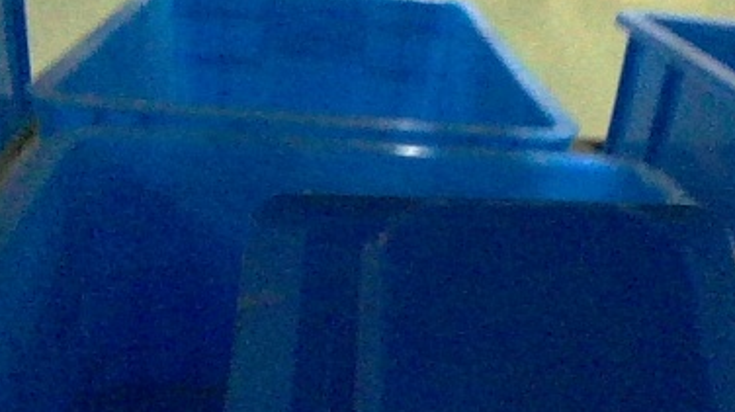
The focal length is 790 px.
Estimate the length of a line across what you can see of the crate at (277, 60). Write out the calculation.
Real size: about 31.9 cm
Edges: (70, 53), (521, 69)
Size in the image = sqrt((521 - 70)^2 + (69 - 53)^2) = 451 px
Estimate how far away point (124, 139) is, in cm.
40.2
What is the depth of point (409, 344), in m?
0.07
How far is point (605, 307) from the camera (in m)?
0.07
